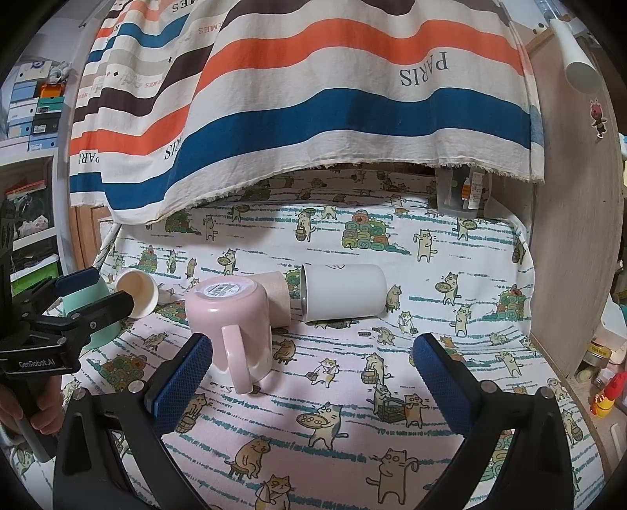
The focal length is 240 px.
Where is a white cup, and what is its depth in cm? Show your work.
Pixel: (340, 291)
Opposite edges: (342, 264), (345, 318)
Span in pixels = √((345 - 342)² + (318 - 264)²) = 54 px
Actual span ≈ 7.1 cm
Distance from the camera = focal length × actual span / span in pixels = 240 × 7.1 / 54 = 31.6 cm
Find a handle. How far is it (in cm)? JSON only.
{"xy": [231, 333], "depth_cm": 18.0}
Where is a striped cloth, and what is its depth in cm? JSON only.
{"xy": [201, 100], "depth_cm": 27.9}
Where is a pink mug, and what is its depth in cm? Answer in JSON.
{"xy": [227, 308], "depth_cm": 18.9}
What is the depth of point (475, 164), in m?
0.249
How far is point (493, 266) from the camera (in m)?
0.320
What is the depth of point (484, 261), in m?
0.322
